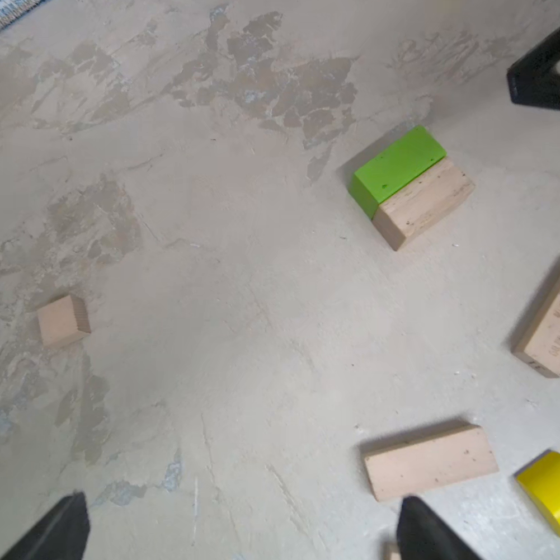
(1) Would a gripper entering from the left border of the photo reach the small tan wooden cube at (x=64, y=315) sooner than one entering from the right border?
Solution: yes
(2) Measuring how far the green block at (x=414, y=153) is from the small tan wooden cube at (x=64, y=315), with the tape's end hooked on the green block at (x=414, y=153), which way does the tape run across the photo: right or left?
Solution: left
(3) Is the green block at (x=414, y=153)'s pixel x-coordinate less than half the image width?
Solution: no
